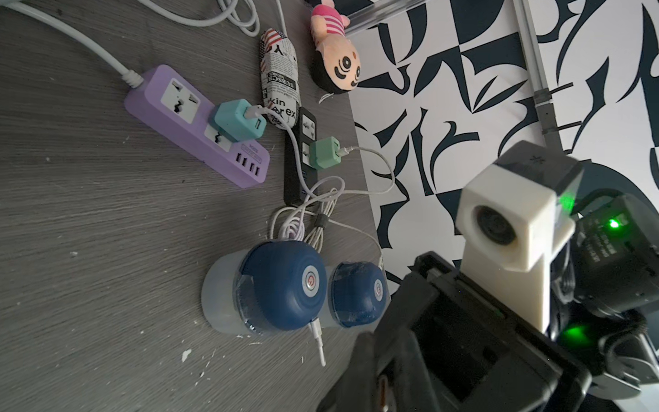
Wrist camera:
deeper object, point x=107, y=175 vs point x=424, y=346: point x=107, y=175
d(point x=81, y=337, point x=36, y=364) (meters): 0.025
point x=233, y=318/point x=81, y=337 closer to camera: point x=81, y=337
point x=36, y=364 depth (from camera) (meters): 0.253
